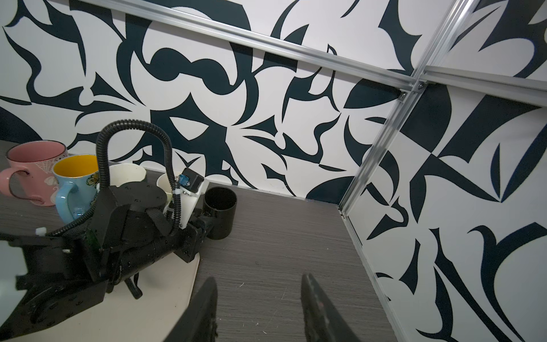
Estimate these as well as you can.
tcp to the black mug along the approach axis, how far
[mm] Just the number.

359

Left or right of the claw is the black mug?

left

